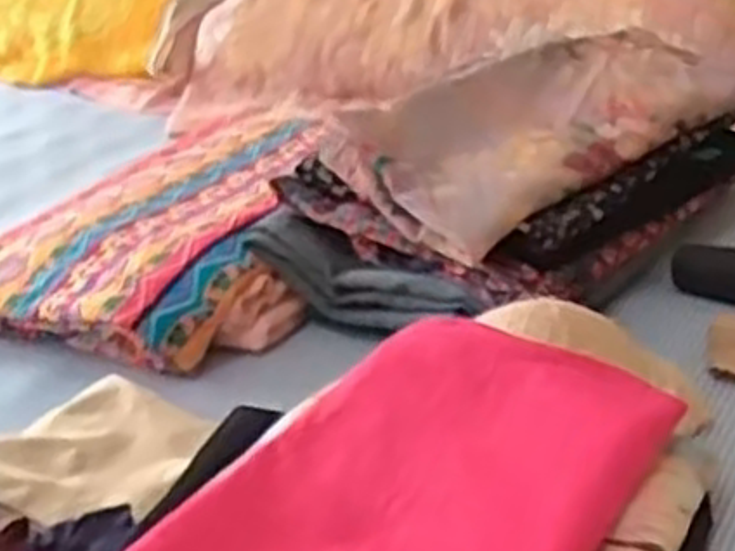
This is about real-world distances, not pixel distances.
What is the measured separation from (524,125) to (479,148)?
0.04 m

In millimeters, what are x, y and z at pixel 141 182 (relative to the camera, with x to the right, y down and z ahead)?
(-175, -75, 949)

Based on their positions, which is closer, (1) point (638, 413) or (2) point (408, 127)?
(1) point (638, 413)

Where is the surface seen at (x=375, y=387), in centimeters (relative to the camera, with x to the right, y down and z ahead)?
(0.6, 5.6, 60.0)

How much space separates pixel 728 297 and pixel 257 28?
2.177 ft

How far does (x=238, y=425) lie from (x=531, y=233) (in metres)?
0.21

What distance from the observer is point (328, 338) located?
80.0 cm

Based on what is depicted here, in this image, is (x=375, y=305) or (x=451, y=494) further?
(x=375, y=305)

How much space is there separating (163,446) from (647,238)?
1.118ft

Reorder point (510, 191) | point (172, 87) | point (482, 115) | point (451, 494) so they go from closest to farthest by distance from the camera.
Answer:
point (451, 494) < point (510, 191) < point (482, 115) < point (172, 87)

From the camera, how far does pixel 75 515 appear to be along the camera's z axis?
64.3 cm

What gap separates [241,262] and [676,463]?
34.6 centimetres

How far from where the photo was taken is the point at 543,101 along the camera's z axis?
82.1cm

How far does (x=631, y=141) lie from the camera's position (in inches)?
30.19

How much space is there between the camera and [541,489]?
1.790 ft

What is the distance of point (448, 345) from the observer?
612 millimetres

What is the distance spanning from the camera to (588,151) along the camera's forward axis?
755mm

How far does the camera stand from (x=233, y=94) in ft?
4.10

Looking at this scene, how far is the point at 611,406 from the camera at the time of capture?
0.57 m

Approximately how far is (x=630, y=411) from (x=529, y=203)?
0.626 feet

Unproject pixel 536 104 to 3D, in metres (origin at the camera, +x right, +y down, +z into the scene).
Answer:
(0.122, -0.124, 0.820)

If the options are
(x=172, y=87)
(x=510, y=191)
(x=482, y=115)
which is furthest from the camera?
(x=172, y=87)
